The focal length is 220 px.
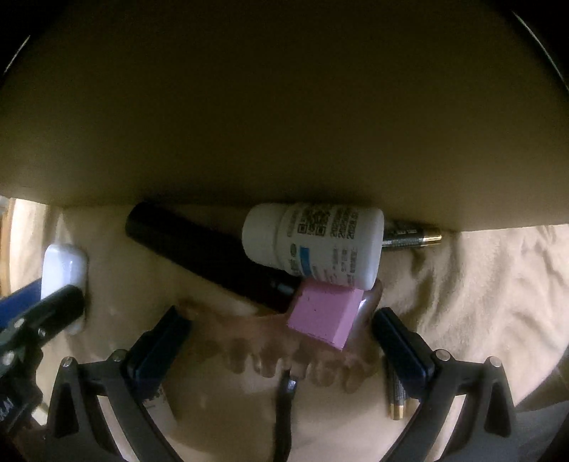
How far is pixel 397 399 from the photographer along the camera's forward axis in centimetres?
8.7

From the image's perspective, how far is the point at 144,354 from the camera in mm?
65

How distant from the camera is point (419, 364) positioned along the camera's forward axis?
0.201 ft

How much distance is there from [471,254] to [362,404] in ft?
0.357

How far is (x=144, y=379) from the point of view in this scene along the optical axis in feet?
0.186

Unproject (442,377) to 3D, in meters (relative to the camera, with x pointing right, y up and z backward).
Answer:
(0.056, -0.046, -0.051)

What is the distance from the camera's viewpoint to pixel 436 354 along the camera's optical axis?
6.4 centimetres

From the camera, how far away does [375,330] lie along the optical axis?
9.4 centimetres

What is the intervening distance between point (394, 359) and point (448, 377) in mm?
29

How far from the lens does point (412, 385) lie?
0.199 ft

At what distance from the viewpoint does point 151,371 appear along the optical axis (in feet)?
0.206

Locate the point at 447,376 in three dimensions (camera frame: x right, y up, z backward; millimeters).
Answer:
(58, -46, -50)

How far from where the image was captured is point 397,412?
0.086 m

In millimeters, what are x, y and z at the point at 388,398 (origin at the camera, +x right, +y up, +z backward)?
(58, -84, -89)
